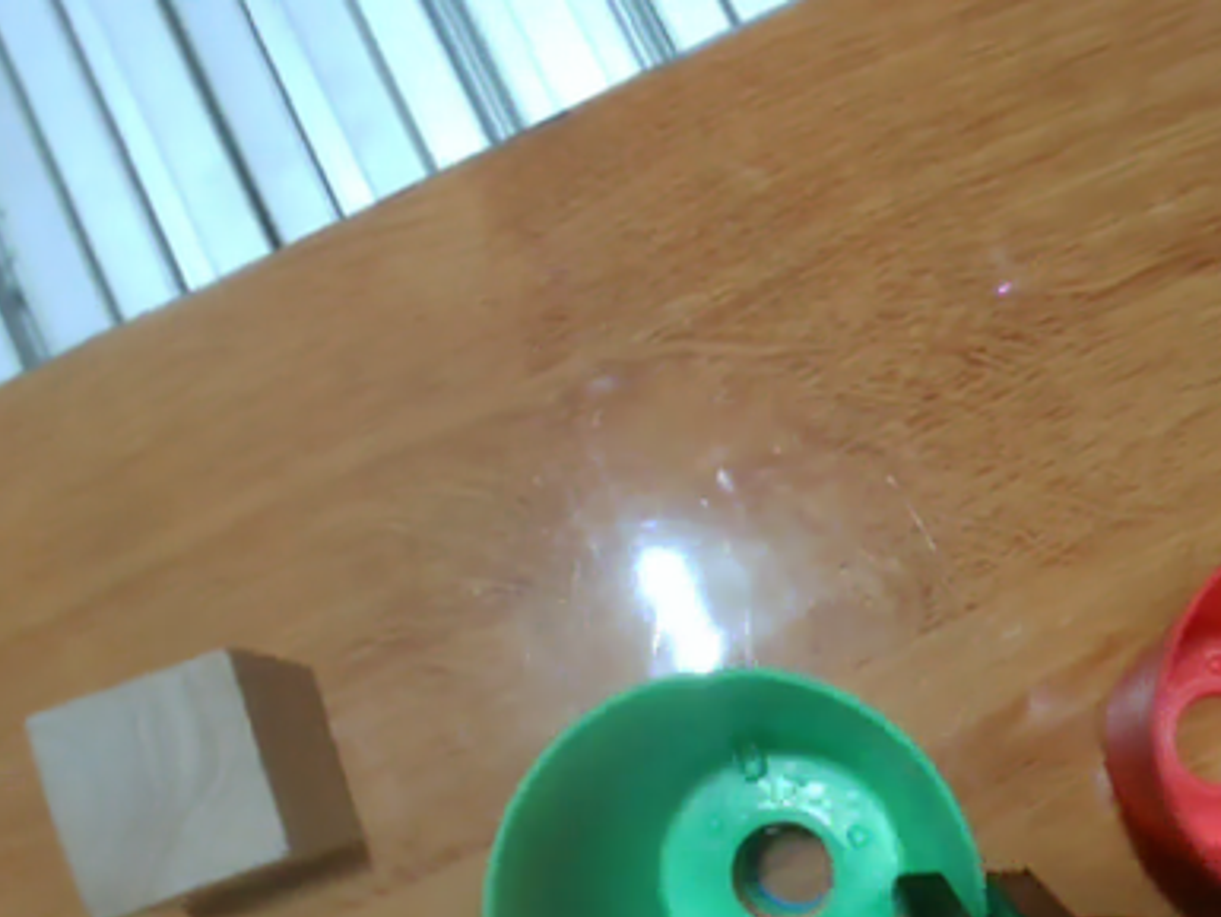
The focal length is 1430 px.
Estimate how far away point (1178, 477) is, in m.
0.360
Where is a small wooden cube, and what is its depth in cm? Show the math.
Location: (188, 759)
Edge pixels: (54, 821), (329, 733)
Apparent span = sqrt((329 - 54)^2 + (821 - 733)^2) = 289 px
True span: about 6.3 cm
Depth = focal length * true span / apparent span = 1430 * 6.3 / 289 = 31.2 cm
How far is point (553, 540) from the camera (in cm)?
36.6
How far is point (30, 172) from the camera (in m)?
0.389
